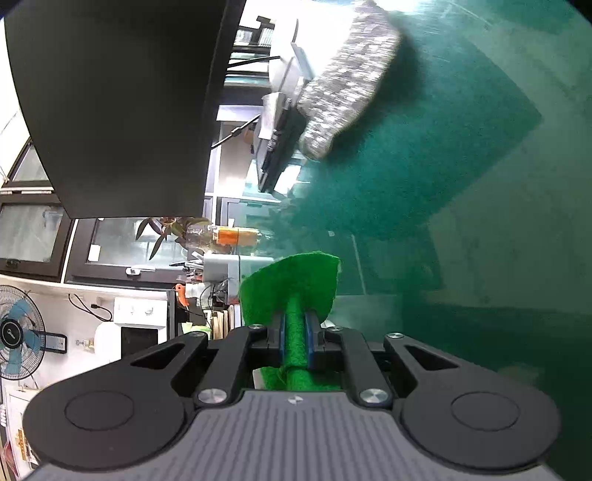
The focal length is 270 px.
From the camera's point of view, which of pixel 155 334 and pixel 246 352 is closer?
pixel 246 352

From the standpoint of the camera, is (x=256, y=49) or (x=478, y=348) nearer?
(x=478, y=348)

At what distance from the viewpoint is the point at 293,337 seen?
0.11 m

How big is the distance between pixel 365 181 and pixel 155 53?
0.962 feet

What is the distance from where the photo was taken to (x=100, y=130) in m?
0.31

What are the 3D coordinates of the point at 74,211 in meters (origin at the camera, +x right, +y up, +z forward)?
(-0.464, 0.082, 0.448)

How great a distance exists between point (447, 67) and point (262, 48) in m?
3.12

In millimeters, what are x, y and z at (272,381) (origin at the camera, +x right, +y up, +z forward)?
(-8, -58, 112)

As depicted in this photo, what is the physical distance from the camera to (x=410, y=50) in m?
0.14

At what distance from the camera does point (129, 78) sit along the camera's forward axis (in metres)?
0.26

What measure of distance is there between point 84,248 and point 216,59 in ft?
4.31

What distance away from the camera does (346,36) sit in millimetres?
186

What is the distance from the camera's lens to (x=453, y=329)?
110mm

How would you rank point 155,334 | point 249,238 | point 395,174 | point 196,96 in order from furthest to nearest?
point 155,334 > point 249,238 > point 196,96 > point 395,174

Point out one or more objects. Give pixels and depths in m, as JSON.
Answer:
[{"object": "green scouring cloth", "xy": [292, 285], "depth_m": 0.151}]

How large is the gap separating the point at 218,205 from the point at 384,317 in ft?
4.90

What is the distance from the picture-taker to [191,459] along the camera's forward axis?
1.41 inches

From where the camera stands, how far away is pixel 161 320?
38.92 inches
